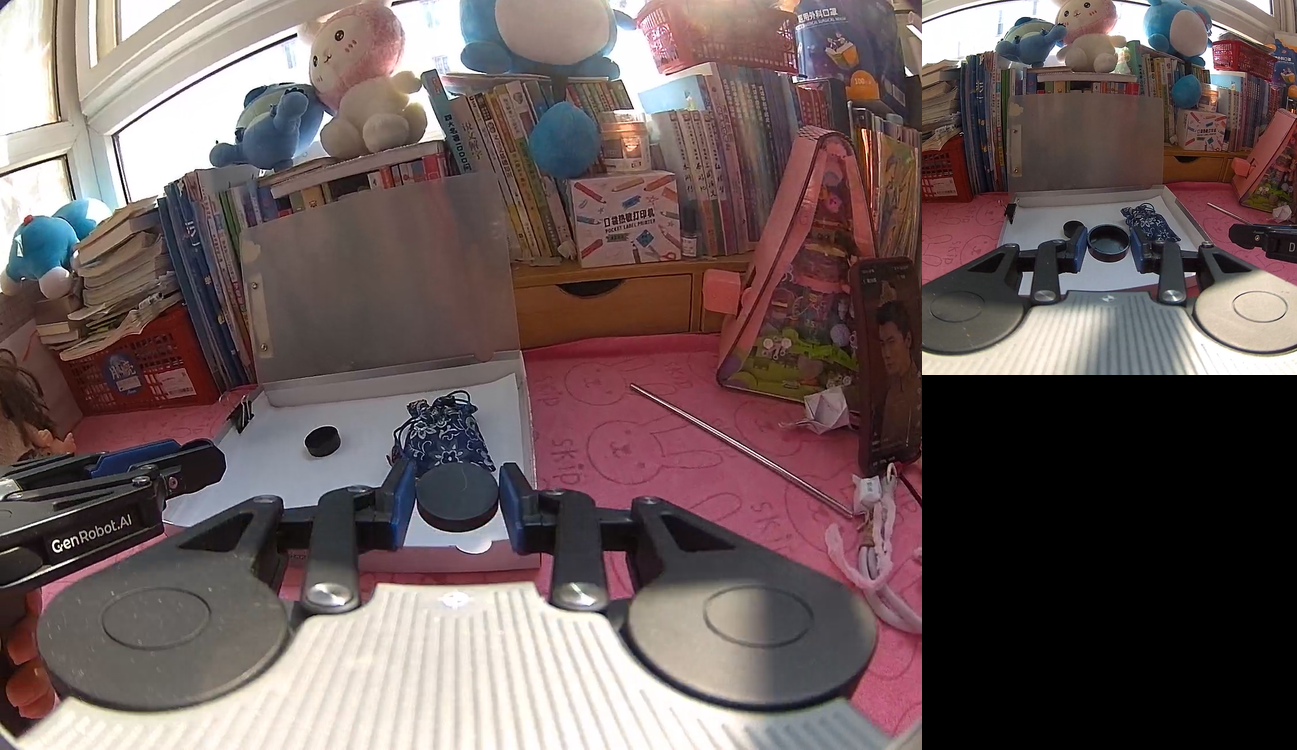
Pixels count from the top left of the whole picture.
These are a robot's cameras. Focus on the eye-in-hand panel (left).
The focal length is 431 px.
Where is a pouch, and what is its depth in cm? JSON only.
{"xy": [447, 435], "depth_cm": 32.3}
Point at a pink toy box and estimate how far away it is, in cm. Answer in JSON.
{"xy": [806, 276], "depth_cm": 26.6}
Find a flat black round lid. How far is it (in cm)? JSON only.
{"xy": [457, 491], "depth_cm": 14.0}
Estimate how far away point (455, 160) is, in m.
0.43
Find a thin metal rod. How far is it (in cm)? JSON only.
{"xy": [738, 445], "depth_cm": 28.2}
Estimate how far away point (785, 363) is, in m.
0.30
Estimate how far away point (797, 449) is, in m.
0.26
